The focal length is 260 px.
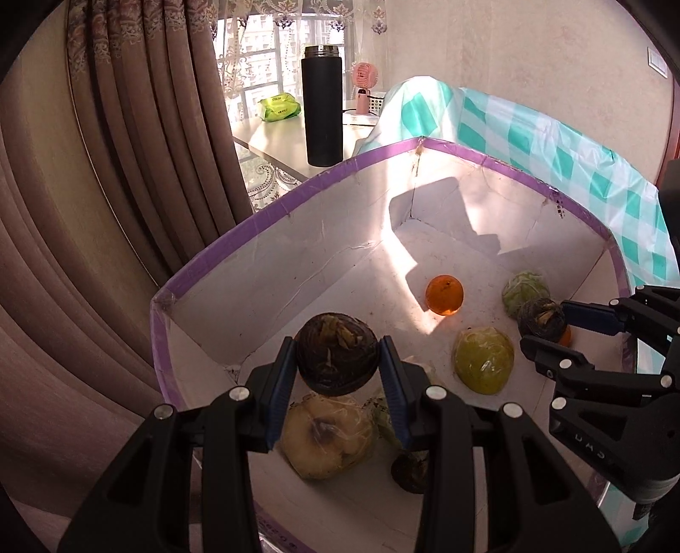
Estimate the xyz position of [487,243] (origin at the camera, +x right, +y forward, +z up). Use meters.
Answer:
(0.179, 0.280, 0.044)

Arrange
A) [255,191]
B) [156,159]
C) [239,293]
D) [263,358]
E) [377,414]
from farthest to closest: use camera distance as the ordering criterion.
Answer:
[255,191] → [156,159] → [263,358] → [239,293] → [377,414]

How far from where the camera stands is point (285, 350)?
10.6 centimetres

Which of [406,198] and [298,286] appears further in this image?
[406,198]

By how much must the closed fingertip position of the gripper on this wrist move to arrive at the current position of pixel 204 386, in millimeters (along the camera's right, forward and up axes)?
(-81, 2, -29)

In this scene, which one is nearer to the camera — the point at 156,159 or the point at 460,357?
the point at 460,357

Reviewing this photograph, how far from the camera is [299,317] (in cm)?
24.8

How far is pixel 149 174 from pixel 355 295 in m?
0.577

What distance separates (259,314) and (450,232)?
0.811ft

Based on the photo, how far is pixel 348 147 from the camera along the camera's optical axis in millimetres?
494

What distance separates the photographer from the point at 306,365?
111 millimetres

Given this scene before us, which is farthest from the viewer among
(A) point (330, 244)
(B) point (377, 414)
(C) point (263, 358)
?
(A) point (330, 244)

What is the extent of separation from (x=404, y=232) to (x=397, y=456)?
0.250 metres

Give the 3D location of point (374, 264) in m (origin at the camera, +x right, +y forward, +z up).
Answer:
(0.039, 0.287, 0.017)

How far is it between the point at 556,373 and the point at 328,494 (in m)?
0.164

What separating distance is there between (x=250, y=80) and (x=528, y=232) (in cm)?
116.8

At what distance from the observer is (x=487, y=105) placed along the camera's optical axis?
1.283ft

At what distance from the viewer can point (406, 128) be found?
264 mm

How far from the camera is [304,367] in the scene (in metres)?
0.112

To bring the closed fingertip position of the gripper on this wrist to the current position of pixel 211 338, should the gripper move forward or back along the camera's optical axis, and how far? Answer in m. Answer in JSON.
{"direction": "forward", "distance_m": 0.043}

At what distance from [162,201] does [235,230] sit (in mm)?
550

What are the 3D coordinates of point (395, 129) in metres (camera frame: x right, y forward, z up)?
(0.063, 0.252, 0.167)

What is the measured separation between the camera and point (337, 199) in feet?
0.726

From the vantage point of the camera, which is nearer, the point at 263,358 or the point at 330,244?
the point at 263,358

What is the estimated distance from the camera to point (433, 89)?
26.2 centimetres

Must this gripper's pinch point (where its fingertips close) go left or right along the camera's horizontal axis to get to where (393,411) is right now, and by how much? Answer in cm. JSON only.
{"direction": "right", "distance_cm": 1.9}

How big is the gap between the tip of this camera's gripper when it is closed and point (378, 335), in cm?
10.9
